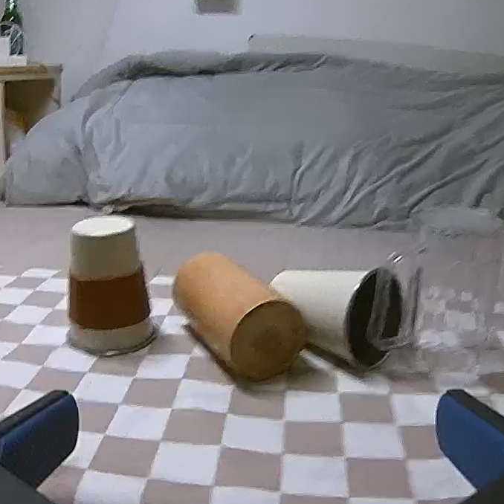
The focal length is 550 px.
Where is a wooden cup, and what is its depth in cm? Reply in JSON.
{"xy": [239, 317], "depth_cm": 40.2}
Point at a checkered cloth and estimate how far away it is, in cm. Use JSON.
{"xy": [325, 450], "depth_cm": 33.9}
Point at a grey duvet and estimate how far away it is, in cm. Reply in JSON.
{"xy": [314, 138], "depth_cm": 118.4}
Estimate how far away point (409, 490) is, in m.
0.300
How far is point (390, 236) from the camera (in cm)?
108.1
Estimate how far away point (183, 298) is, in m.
0.479
